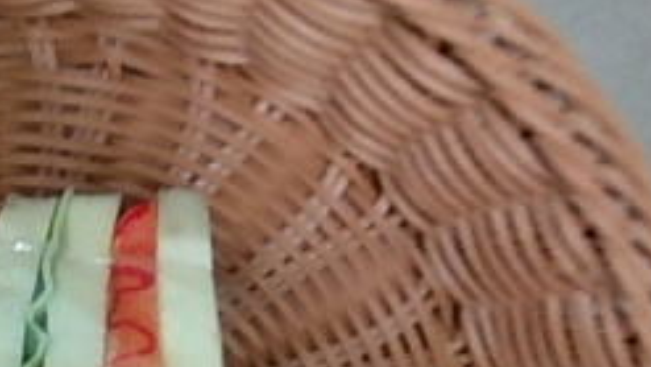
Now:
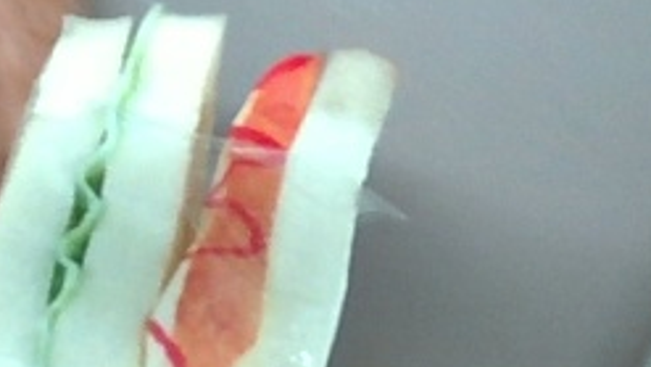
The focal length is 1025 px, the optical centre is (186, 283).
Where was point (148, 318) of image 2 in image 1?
moved
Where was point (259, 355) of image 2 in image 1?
moved
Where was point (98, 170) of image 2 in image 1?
moved
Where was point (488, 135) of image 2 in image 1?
out of view
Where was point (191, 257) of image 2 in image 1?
moved
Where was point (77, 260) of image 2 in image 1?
moved
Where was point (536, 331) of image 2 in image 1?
out of view
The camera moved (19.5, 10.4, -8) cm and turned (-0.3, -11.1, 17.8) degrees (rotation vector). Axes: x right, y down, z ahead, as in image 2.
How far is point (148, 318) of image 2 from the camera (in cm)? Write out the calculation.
Match in image 1: it moved, so can't triangulate
Estimated depth ≈ 12.3 cm
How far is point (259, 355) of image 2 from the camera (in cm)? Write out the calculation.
Match in image 1: it moved, so can't triangulate
Estimated depth ≈ 12.1 cm
